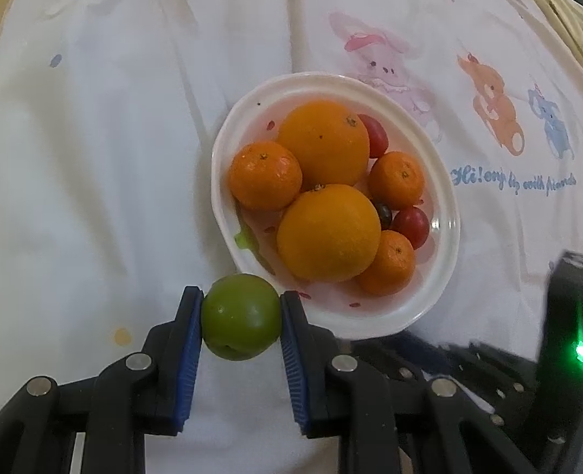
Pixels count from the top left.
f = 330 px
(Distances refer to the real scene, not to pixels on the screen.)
The distance from the point at [442, 353] to the point at [228, 442] is 142 mm.
From the lens, the point at [442, 353] is about 191 mm away.
The camera is separated from the point at [238, 270] by 181 mm.
From the lens, the point at [498, 227] is about 278 mm away.
Measured from the camera, the point at [228, 442] is 168 mm away.
The camera sees the point at [414, 73] at a depth of 302 mm.
